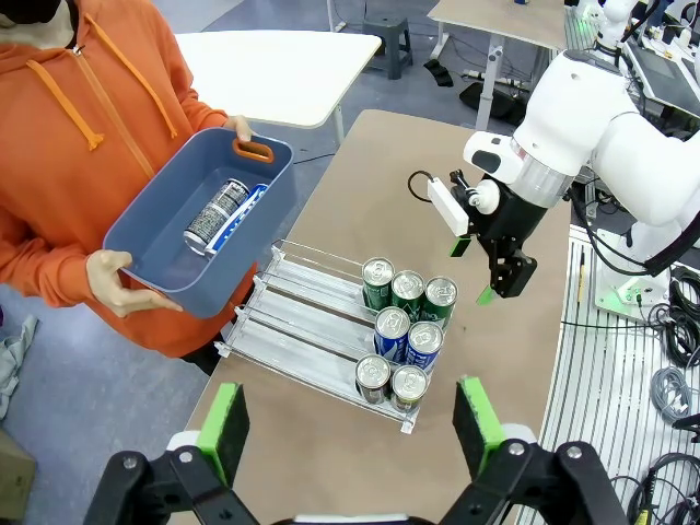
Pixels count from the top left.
In terms of distance to the camera, which is greater: the dispenser at x=300, y=306 or the spot at x=286, y=20?
A) the spot at x=286, y=20
B) the dispenser at x=300, y=306
-> A
What's the spatial distance between the dispenser at x=300, y=306 and the spot at x=286, y=20?
A) 383 centimeters
B) 732 centimeters
C) 1399 centimeters
-> A
What's the camera depth reading for the spot at x=298, y=307?
A) 43 centimeters
B) 74 centimeters
-> B
